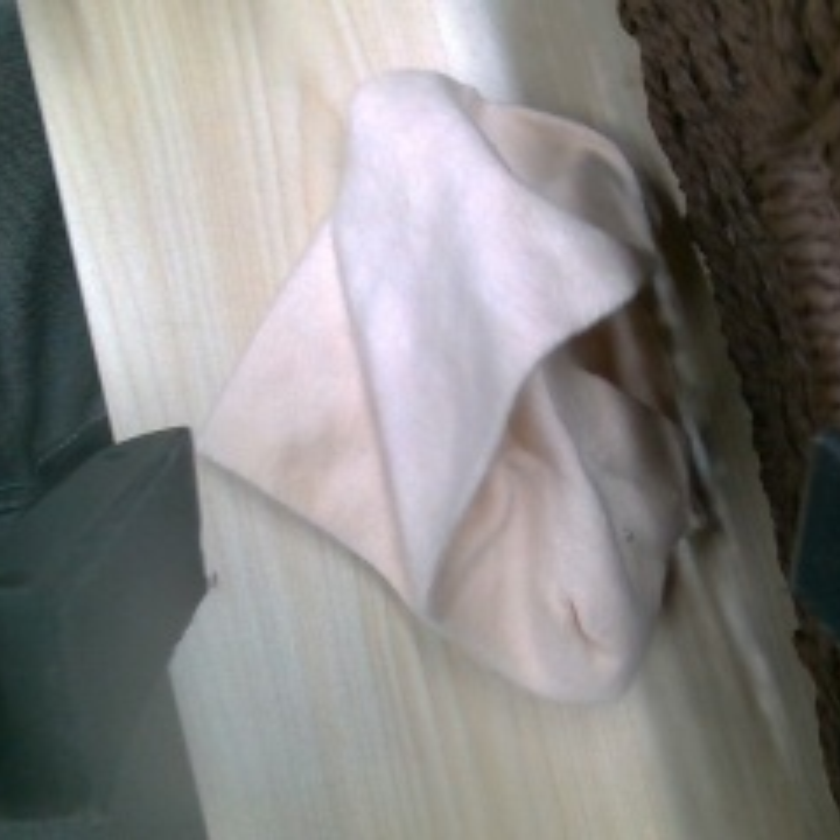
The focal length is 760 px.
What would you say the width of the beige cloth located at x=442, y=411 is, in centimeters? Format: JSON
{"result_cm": 10.0}

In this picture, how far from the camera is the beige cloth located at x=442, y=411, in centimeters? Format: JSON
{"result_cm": 14.6}

